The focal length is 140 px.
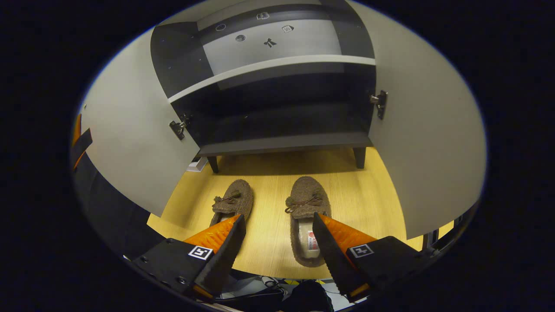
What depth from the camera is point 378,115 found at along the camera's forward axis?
188 mm

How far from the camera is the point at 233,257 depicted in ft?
0.280

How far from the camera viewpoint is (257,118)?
1.418 feet

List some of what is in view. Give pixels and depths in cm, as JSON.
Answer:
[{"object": "open shoe cabinet", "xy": [282, 143], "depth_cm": 31.3}]

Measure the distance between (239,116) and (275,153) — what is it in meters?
0.207

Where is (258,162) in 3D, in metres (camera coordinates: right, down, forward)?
(-0.066, 0.011, 0.450)

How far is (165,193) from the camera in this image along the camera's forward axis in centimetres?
22.4

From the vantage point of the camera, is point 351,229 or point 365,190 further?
point 365,190

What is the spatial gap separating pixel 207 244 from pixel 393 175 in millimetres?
259

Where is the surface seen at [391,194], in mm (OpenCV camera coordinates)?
(296, 104, 261)

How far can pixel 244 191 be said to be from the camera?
31.7cm

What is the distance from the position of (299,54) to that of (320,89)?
16.4 cm

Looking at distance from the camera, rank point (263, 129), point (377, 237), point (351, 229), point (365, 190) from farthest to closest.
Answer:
1. point (263, 129)
2. point (365, 190)
3. point (377, 237)
4. point (351, 229)

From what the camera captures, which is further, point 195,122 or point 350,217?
point 195,122

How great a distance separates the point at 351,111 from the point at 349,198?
0.289m

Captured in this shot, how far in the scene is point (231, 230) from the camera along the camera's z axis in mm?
103

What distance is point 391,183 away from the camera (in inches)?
11.21

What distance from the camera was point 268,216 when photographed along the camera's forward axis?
304 mm
